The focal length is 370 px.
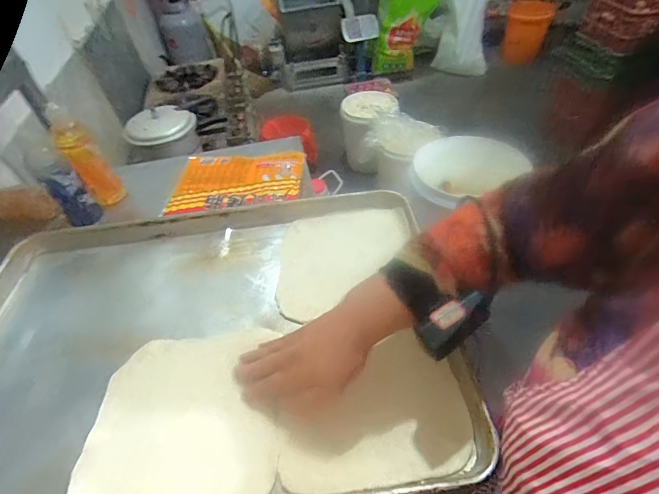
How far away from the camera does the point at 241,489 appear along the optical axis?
355mm

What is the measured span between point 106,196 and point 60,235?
294 mm

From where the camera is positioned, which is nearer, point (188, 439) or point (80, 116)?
point (188, 439)

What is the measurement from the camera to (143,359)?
17.50 inches

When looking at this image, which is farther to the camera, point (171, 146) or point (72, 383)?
point (171, 146)

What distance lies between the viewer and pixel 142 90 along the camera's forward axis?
203.5cm

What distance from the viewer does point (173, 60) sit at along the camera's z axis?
234.7 cm

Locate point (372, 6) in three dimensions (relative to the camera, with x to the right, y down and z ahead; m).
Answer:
(0.267, -1.513, 2.339)

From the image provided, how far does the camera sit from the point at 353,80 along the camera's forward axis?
267.2 cm

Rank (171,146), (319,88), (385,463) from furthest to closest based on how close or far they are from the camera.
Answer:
(319,88) > (171,146) > (385,463)

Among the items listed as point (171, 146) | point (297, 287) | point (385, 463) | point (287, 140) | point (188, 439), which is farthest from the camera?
point (171, 146)

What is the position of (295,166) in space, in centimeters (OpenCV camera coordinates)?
(-7.6, -18.0, 83.3)

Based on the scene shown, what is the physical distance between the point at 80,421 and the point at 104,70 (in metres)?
1.84

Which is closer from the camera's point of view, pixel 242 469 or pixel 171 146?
pixel 242 469

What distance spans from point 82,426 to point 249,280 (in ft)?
0.80

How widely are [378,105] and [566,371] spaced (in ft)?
5.70

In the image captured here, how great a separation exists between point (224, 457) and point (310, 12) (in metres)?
2.73

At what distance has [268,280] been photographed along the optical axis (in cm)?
51.1

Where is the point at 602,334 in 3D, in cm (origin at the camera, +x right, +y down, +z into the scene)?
(15.7, 5.0, 21.4)

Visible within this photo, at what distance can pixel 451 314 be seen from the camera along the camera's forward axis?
1.088 feet

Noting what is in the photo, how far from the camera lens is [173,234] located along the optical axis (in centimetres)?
58.7

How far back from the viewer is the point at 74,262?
0.57 meters

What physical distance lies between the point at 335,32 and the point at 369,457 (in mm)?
2735
